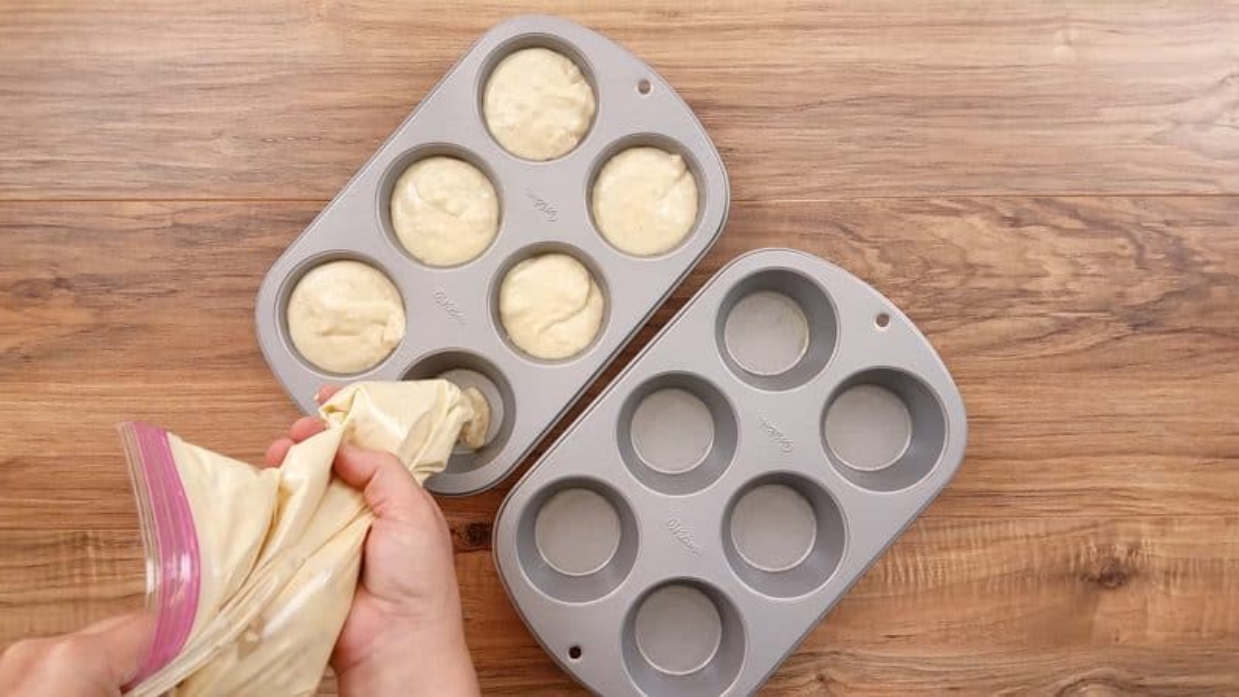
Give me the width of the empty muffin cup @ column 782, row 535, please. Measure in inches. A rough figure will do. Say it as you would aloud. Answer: three inches
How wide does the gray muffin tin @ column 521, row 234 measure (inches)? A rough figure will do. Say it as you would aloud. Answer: seven inches
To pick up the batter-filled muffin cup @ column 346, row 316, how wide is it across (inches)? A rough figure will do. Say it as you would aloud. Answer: three inches
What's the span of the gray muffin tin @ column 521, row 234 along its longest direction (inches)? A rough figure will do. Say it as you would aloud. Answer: eleven inches
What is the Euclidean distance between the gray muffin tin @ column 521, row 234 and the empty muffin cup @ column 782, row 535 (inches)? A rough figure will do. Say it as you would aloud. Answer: ten inches
